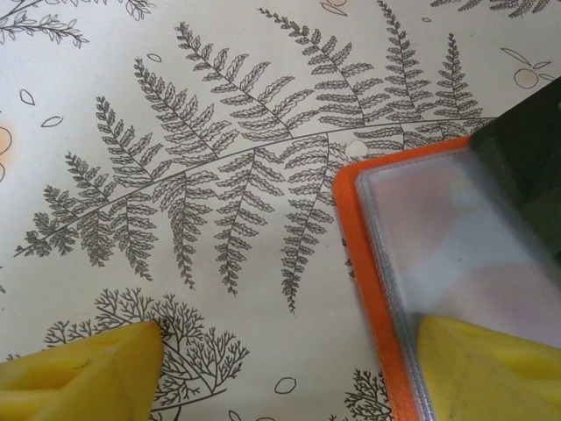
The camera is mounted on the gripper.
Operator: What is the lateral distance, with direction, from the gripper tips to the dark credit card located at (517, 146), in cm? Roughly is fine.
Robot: Right 6 cm
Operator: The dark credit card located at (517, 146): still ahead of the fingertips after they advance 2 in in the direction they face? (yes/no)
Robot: No
